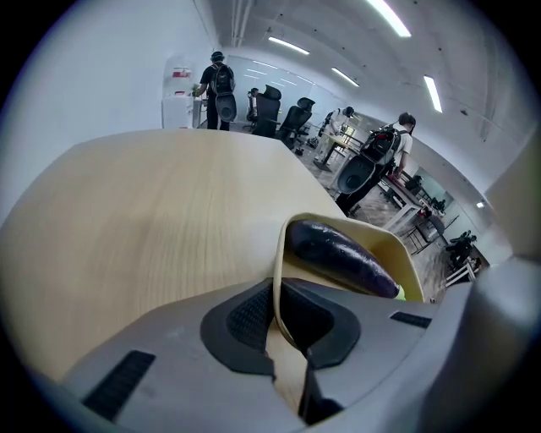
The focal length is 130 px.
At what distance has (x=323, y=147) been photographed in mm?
2780

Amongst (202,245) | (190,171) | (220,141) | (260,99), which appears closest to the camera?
(202,245)

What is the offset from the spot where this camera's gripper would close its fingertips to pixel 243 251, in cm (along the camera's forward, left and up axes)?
(1.9, 3.7, 1.7)

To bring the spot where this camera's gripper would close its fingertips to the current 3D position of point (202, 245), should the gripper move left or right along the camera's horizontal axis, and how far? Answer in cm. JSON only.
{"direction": "left", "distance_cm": 7.8}

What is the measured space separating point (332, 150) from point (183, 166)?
310.8 centimetres

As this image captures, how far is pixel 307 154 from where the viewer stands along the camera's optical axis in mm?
3204

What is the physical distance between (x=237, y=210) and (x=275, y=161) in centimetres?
21.2

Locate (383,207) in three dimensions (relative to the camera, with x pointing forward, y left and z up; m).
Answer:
(2.434, -2.622, 0.203)

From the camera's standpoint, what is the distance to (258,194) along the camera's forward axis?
0.669 ft

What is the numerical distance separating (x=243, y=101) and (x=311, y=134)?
2.517 metres

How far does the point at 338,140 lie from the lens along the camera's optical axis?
2.120 meters

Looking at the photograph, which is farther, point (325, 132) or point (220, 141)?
point (325, 132)

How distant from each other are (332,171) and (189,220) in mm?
3277

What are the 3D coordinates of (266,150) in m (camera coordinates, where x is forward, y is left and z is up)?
(0.368, 0.014, 0.201)

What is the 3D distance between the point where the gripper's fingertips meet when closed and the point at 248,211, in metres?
0.093

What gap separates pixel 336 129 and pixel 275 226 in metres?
3.352

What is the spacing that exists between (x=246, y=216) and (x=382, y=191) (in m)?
4.590

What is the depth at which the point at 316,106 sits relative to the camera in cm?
356.0

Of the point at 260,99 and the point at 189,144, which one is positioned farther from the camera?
the point at 260,99

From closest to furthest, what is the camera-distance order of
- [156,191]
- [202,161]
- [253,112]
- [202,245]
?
1. [202,245]
2. [156,191]
3. [202,161]
4. [253,112]

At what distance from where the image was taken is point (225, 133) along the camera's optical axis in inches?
16.04

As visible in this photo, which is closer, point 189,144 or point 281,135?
point 189,144

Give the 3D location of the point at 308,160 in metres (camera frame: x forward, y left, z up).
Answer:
(2.864, -0.902, 1.347)

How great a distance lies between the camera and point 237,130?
3.150m

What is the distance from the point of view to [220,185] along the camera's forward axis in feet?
0.632

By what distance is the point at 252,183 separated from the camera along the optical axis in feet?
0.720
